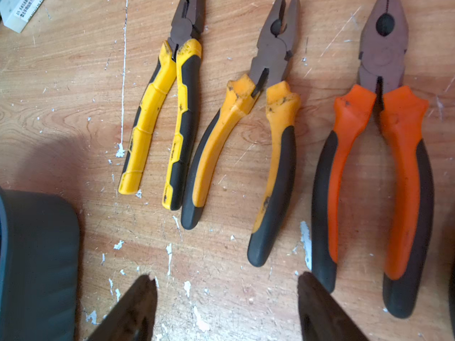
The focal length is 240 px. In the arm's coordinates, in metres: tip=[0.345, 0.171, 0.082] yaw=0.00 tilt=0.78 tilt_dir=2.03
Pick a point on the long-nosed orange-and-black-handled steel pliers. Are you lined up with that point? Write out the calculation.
Long-nosed orange-and-black-handled steel pliers: at (386, 31)
Going straight down, the gripper lands at: (262, 260)
Gap right in the image ≈ 0.077 m
Gap up in the image ≈ 0.121 m
Image right, in the arm's axes = (cos(yaw), sin(yaw)) = (cos(0.00), sin(0.00)) = (1.000, 0.000)
Image up, in the arm's axes = (-sin(yaw), cos(yaw)) = (0.000, 1.000)
Move = gap right · image right + gap up · image up = 0.077 · (1.000, 0.000) + 0.121 · (0.000, 1.000) = (0.077, 0.121) m
Target = tip + move = (0.345, 0.171) + (0.077, 0.121) = (0.422, 0.292) m
Distance to move = √(0.077² + 0.121²) = 0.143 m
Lined up (within 0.02 m)? 0.143 ≥ 0.02, so no
